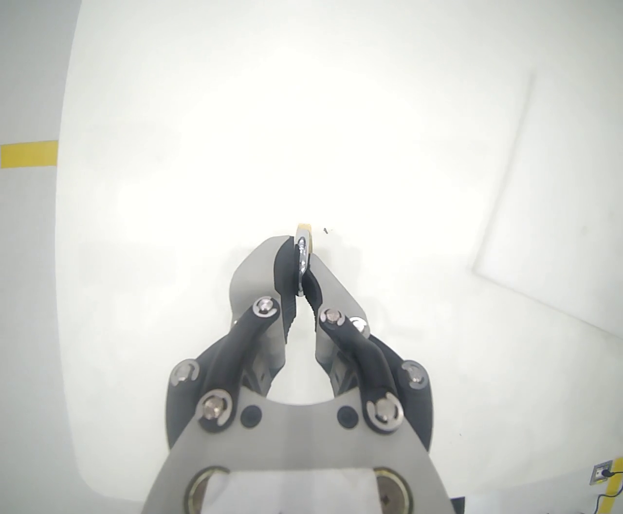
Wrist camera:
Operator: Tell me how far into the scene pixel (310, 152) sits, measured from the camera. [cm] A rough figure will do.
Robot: 19 cm from the camera.
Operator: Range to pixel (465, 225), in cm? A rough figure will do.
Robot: 19 cm from the camera.
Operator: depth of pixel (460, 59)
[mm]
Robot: It's roughly 187 mm from the lens.
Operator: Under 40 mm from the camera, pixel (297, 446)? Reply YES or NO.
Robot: NO
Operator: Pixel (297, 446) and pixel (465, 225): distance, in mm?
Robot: I'd say 206 mm.
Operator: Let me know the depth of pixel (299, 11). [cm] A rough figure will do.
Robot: Roughly 18 cm from the viewpoint.
